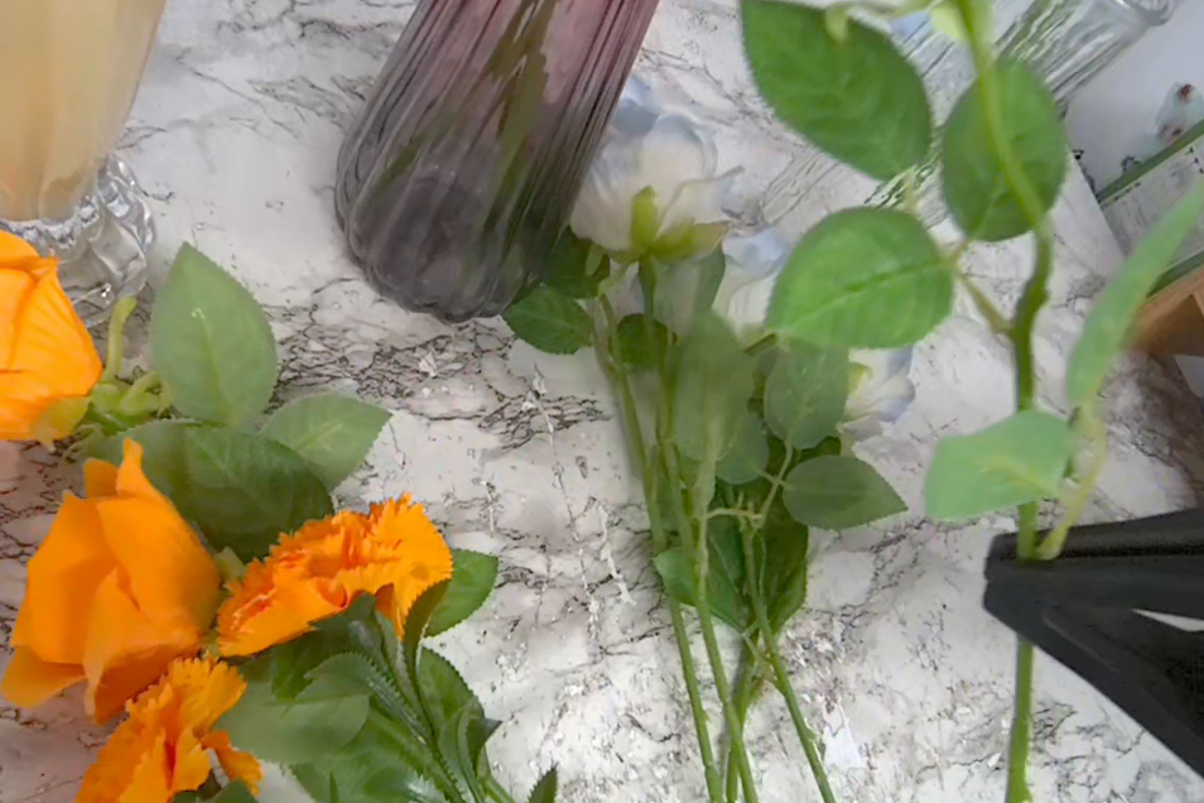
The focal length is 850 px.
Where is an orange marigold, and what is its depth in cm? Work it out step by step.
Location: (377, 552)
Edges: (222, 606), (446, 548)
Size in pixels = sqrt((446 - 222)**2 + (606 - 548)**2) = 231 px
Actual size ~ 6.7 cm
Depth = focal length * actual size / size in pixels = 850 * 6.7 / 231 = 24.7 cm
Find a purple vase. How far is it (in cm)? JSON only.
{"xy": [470, 147], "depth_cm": 31.3}
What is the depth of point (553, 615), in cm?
35.5
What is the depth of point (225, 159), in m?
0.37
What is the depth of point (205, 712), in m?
0.23
